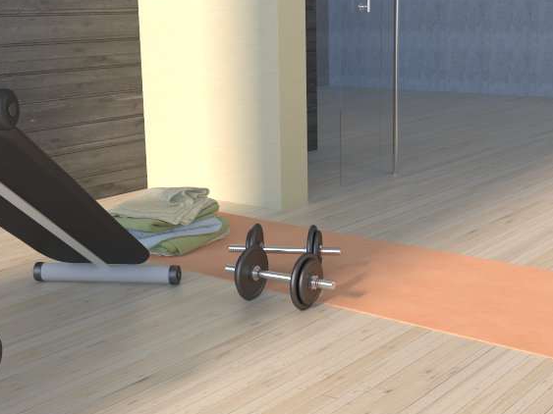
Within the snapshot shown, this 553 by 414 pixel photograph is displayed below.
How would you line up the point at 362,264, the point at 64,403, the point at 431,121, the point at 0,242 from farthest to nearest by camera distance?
the point at 431,121 > the point at 0,242 > the point at 362,264 > the point at 64,403

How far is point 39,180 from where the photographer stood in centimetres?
209

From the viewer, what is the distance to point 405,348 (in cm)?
232

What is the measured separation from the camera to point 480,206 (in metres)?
3.92

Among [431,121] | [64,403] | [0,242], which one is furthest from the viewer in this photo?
[431,121]

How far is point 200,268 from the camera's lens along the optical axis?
3.08 m

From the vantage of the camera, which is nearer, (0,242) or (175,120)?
(0,242)

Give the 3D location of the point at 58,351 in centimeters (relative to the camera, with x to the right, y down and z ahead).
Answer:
(-59, 39, 236)

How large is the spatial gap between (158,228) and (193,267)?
233 millimetres

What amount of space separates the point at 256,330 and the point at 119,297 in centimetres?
54

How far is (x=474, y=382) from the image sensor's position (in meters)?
2.11

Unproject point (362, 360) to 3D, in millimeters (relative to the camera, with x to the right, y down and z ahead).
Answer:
(224, 397, 2255)

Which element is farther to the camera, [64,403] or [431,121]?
[431,121]

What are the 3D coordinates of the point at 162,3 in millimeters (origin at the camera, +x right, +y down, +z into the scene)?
(-545, -976, 4165)

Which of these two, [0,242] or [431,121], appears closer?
[0,242]

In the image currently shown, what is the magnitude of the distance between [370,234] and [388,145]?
1243 mm

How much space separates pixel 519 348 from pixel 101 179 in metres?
2.49

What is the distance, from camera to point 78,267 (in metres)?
2.93

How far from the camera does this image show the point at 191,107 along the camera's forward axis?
417 cm

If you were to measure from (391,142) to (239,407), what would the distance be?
2.84 meters

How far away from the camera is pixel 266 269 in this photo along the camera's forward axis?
9.17 ft

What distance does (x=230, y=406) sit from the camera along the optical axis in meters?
2.01

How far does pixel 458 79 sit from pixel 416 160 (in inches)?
165
